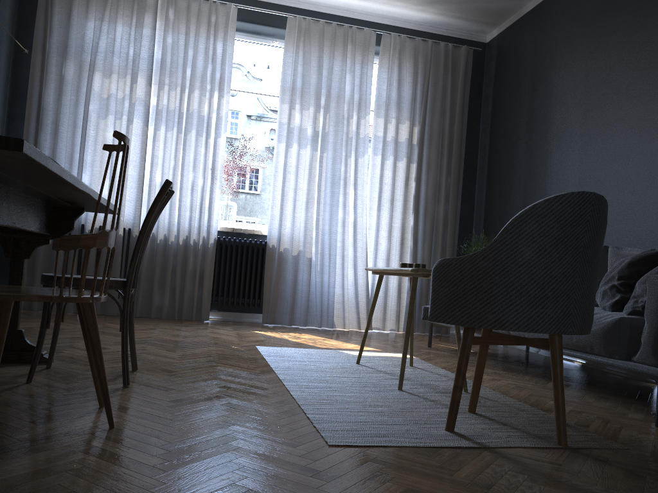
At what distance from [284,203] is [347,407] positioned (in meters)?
3.15

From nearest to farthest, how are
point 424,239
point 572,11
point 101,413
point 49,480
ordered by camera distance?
point 49,480, point 101,413, point 572,11, point 424,239

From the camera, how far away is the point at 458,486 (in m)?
1.38

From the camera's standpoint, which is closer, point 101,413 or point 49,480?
point 49,480

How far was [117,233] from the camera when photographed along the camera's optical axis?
169cm

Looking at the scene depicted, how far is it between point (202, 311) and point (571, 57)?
3593mm

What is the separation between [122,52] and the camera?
4787 millimetres

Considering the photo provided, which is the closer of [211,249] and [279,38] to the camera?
[211,249]

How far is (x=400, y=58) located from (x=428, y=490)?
4672 mm

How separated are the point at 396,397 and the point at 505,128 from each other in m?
3.66

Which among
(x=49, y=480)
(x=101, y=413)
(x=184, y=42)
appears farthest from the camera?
(x=184, y=42)

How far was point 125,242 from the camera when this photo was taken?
4.80 metres

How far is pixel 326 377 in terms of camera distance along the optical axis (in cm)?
269

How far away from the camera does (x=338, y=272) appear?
514cm

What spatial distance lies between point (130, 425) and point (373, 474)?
2.42 feet

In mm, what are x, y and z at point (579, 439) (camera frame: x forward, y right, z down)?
(1903, 838, 614)

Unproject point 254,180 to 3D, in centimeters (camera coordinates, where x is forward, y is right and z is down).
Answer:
(541, -71, -72)

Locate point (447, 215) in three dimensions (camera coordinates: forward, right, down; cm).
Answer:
(545, 113, -39)

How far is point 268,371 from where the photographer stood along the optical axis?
2734mm

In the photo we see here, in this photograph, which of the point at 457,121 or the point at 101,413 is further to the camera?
the point at 457,121

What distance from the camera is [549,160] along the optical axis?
4.55 metres

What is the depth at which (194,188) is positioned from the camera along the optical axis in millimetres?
4860

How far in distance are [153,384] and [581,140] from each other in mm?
3471
